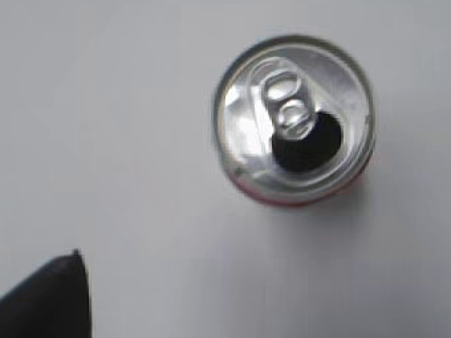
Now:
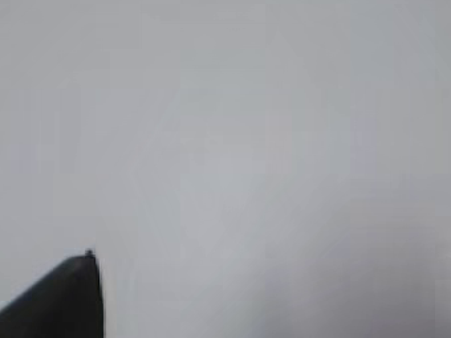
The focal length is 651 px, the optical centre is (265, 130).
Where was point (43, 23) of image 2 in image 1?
[41, 75]
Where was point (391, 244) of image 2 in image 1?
[413, 327]
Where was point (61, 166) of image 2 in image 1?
[65, 237]
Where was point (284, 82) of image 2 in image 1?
hidden
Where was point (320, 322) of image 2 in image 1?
out of view
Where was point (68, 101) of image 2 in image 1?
[71, 165]
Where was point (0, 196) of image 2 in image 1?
[0, 269]
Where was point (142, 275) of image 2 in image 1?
out of view
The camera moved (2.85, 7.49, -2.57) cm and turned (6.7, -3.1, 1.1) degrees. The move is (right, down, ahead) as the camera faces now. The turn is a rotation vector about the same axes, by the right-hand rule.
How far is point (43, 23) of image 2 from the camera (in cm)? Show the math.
Same point in image 1: (41, 75)
Lens distortion: small
With the camera's turn undone = (41, 75) rotated by (-6.7, 3.1, -1.1) degrees = (80, 155)
Parallax in y = 155 - 23 = 132 px
Pixels from centre = 155 - 130 = 25 px
Depth = (focal length · move down - pixels from centre · move ahead) / parallax = (651 · 7.49 - 25 · (-2.57)) / 132 = (4875.99 - (-64.25)) / 132 = 4940.24 / 132 = 37.4 cm
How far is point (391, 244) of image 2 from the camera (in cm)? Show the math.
Same point in image 1: (413, 327)
Lens distortion: small
With the camera's turn undone = (413, 327) rotated by (-6.7, 3.1, -1.1) degrees = (463, 414)
Parallax in y = 414 - 244 = 170 px
Pixels from centre = 414 - 130 = 284 px
Depth = (focal length · move down - pixels from centre · move ahead) / parallax = (651 · 7.49 - 284 · (-2.57)) / 170 = (4875.99 - (-729.88)) / 170 = 5605.87 / 170 = 33.0 cm
